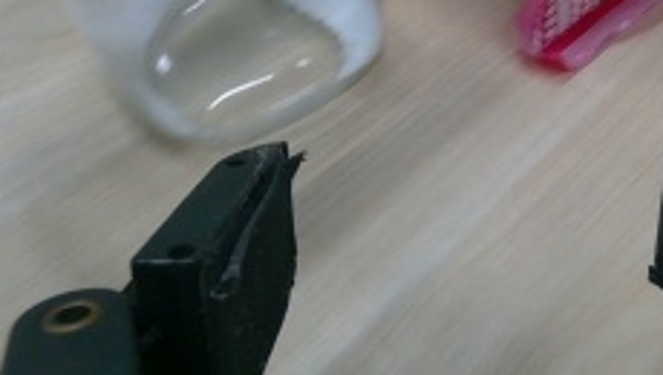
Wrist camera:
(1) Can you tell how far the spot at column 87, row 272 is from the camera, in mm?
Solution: 143 mm
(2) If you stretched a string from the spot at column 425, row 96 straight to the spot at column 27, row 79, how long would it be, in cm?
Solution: 11.0 cm
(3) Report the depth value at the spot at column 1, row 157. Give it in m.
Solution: 0.167 m
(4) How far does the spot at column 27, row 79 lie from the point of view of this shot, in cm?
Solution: 18.5 cm
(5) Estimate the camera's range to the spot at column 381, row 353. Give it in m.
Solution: 0.126 m
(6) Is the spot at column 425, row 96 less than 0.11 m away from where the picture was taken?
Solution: no
